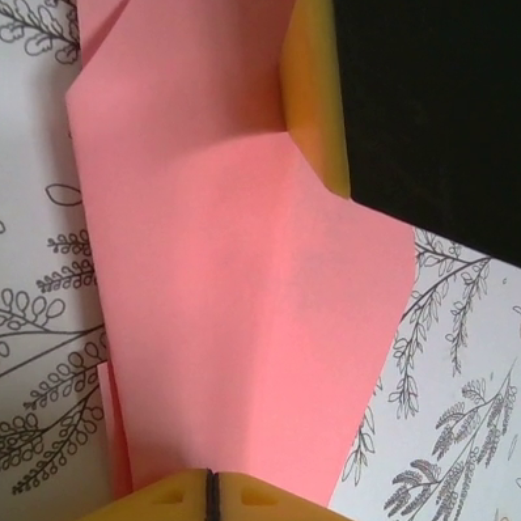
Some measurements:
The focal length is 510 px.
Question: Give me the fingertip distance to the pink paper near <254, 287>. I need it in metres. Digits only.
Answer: 0.041

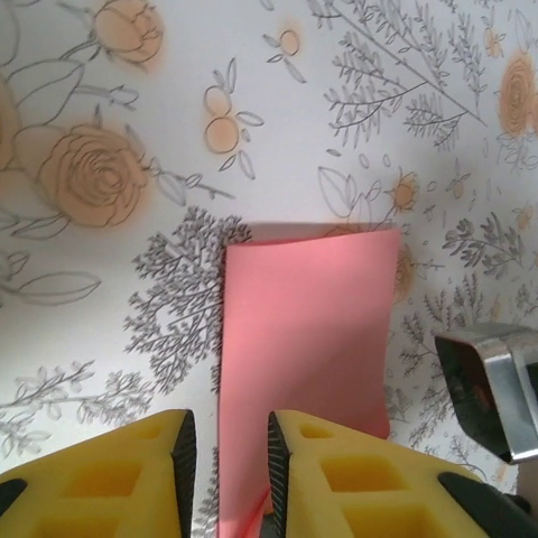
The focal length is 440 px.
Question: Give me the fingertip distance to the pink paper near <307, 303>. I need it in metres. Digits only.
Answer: 0.083

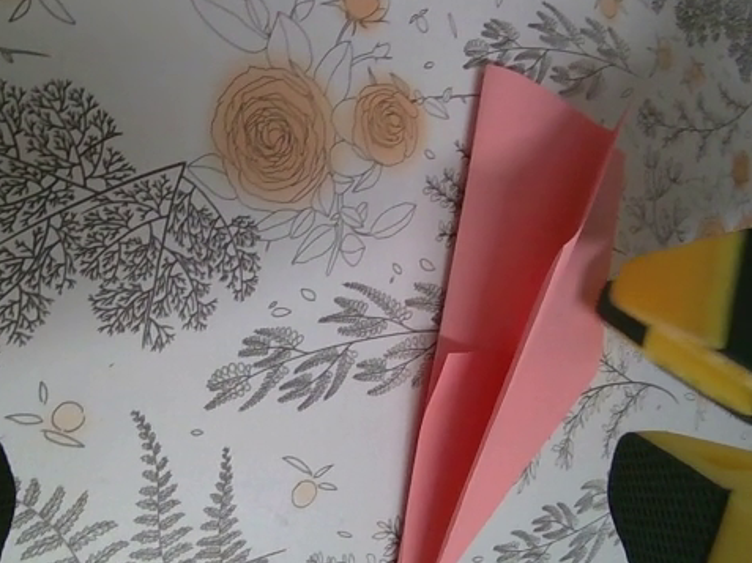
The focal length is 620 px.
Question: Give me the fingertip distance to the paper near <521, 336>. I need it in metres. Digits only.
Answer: 0.153

